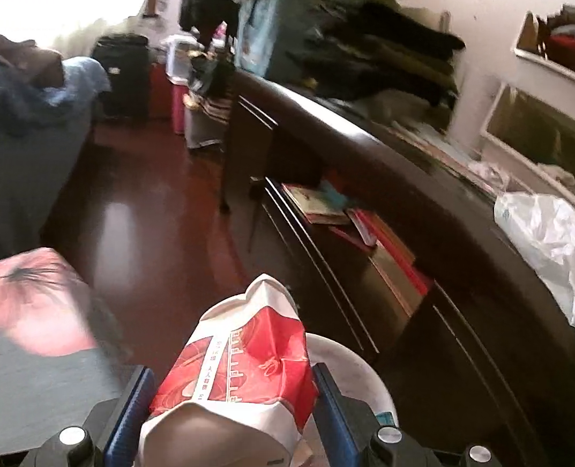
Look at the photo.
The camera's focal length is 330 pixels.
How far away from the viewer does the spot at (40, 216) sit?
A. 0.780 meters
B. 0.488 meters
A
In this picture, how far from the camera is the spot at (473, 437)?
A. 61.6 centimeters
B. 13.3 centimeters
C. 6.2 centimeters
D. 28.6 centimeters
D
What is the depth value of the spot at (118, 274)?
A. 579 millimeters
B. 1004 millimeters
B
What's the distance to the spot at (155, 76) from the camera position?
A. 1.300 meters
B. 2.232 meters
B
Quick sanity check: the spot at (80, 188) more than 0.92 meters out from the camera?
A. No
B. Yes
B
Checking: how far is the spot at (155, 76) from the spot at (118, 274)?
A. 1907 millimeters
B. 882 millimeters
A
